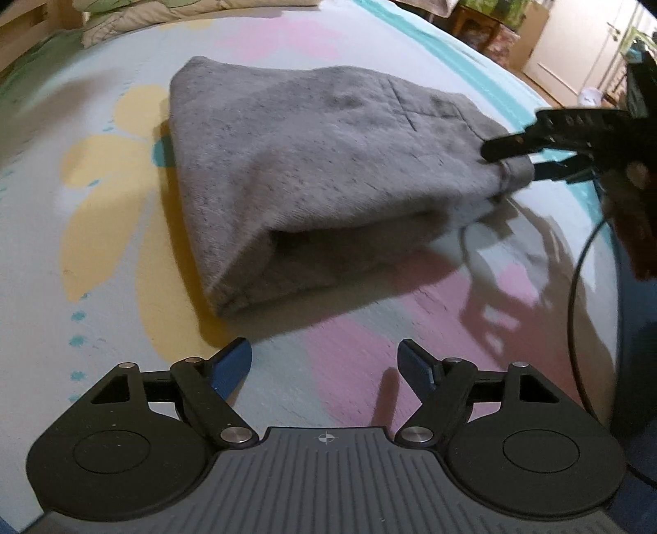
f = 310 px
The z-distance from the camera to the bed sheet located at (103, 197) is 8 inches.
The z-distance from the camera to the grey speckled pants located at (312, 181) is 6 inches.
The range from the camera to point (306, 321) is 7 inches.
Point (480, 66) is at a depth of 19 inches.
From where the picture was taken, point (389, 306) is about 7 inches away.
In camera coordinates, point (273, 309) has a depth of 7 inches.
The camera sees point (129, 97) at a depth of 11 inches.
